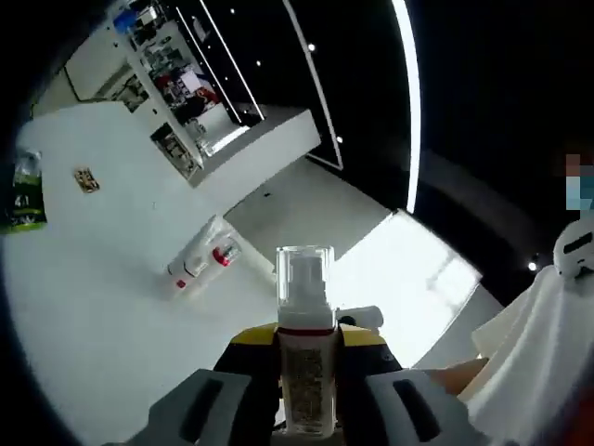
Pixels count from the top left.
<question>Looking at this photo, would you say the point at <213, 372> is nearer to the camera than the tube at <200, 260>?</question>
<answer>yes</answer>
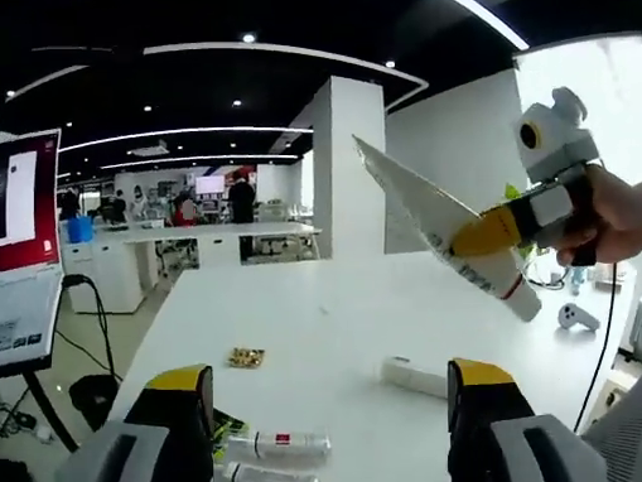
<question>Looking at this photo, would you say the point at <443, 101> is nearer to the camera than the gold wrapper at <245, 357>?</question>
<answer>no</answer>
